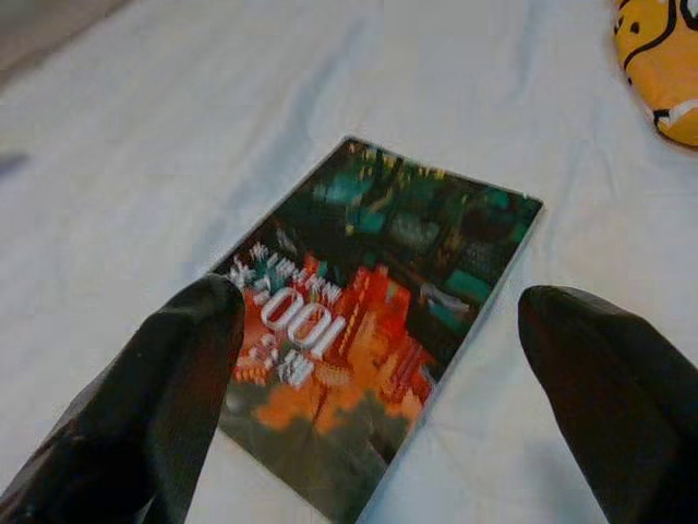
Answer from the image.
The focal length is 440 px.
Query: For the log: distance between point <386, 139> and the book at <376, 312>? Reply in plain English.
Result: Point <386, 139> and the book at <376, 312> sit about 17.9 cm from each other.
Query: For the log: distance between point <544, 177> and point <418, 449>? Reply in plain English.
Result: Point <544, 177> and point <418, 449> sit about 19.6 cm from each other.
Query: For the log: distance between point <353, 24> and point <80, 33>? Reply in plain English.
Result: Point <353, 24> and point <80, 33> sit about 54.0 cm from each other.
